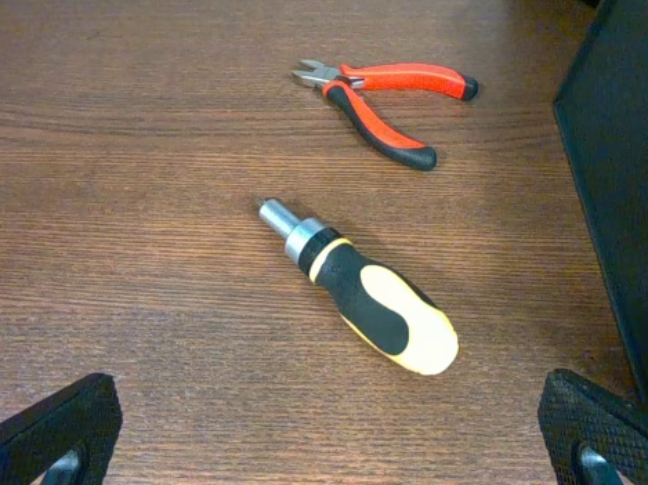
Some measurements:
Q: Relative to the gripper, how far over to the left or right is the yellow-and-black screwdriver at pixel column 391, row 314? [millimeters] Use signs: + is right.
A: 23
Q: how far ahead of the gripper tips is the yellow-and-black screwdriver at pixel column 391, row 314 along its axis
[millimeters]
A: 71
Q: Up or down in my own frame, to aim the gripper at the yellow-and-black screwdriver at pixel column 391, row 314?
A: down
